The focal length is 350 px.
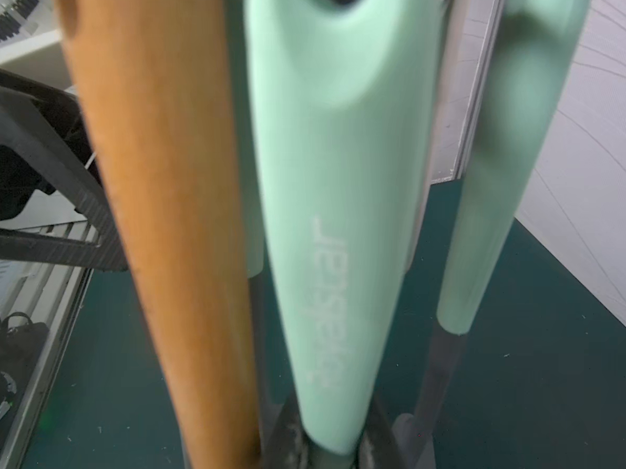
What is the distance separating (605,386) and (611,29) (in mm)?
424

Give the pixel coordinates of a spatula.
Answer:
(335,226)

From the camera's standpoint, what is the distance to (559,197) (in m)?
0.56

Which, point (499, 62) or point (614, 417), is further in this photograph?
point (614, 417)

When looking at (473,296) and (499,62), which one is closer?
(499,62)

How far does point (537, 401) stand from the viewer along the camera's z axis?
41.6 cm

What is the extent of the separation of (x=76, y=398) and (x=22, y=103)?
38.0 cm

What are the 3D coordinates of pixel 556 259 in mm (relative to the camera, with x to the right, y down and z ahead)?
(417, 39, 591)

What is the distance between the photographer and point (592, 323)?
49.7 cm

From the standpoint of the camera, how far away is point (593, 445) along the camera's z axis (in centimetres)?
38.2

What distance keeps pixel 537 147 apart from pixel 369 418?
0.07 m

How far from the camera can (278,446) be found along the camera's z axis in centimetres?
7.7

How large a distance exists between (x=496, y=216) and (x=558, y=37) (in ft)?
0.11

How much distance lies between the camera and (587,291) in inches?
21.24

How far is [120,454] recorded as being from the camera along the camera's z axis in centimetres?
37.8

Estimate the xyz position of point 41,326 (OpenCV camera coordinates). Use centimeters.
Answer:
(-34.5, 10.7, 47.7)

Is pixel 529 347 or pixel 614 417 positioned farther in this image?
pixel 529 347

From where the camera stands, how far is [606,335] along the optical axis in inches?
19.01
